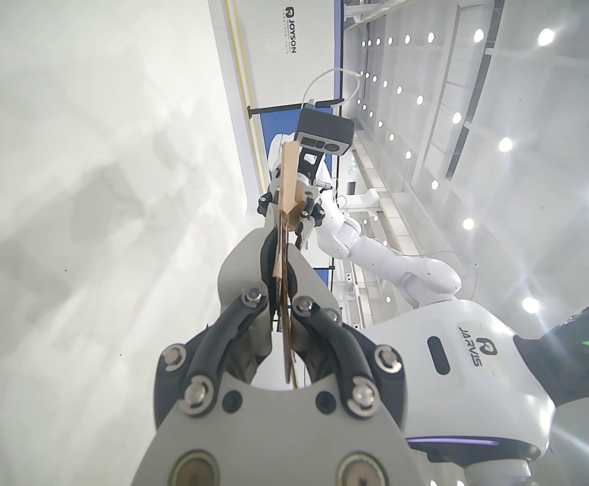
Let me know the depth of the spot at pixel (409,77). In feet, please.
16.8
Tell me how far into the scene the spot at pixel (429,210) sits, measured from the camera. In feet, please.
17.1
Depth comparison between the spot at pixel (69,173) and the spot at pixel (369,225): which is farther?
spot at pixel (369,225)
